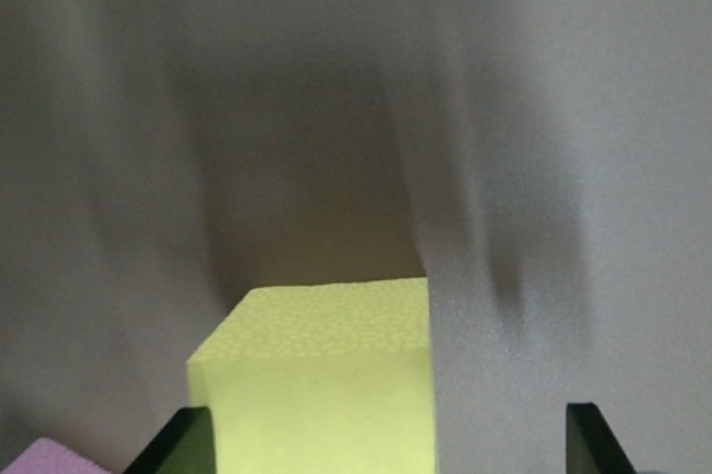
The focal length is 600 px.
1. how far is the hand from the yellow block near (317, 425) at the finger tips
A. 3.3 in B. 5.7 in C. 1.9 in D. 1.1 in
D
